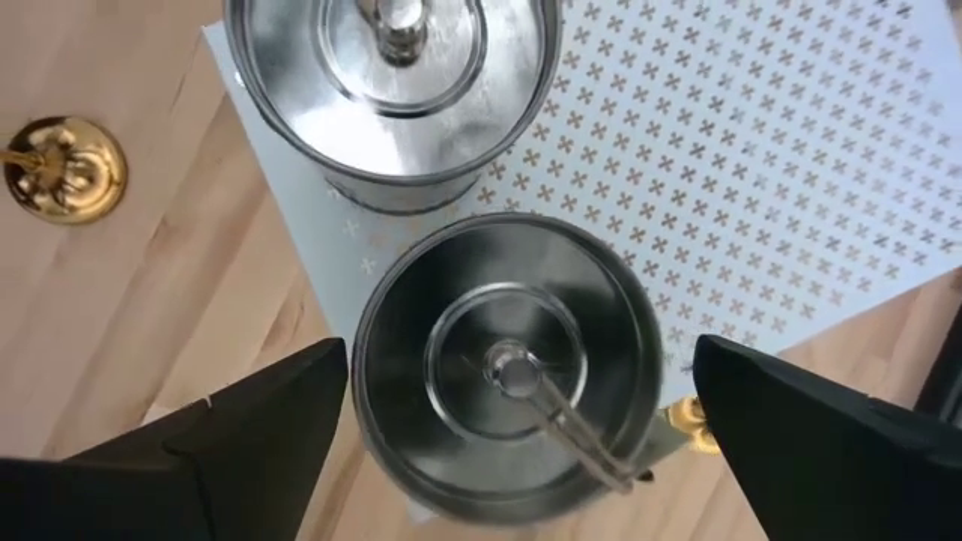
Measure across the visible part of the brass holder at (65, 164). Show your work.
Physical size ≈ 6.5 cm
Edge pixels: (63, 117), (63, 223)
Size in pixels = 223 - 117 = 106 px
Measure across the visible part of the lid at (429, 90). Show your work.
Physical size ≈ 6.9 cm
Edge pixels: (250, 90), (546, 90)
Size in pixels = 546 - 250 = 296 px
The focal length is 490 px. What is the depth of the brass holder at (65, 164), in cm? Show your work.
Depth = focal length × physical size / size in pixels = 490 × 6.5 / 106 = 30.0 cm
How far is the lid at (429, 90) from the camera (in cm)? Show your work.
Depth = focal length × physical size / size in pixels = 490 × 6.9 / 296 = 11.4 cm
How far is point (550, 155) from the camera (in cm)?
20.8
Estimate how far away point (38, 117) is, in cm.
30.2
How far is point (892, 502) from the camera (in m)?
0.061
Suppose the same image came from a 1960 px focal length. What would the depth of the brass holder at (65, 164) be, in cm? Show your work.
Depth = focal length × physical size / size in pixels = 1960 × 6.5 / 106 = 120.2 cm
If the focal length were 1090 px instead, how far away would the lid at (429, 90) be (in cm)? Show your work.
Depth = focal length × physical size / size in pixels = 1090 × 6.9 / 296 = 25.4 cm
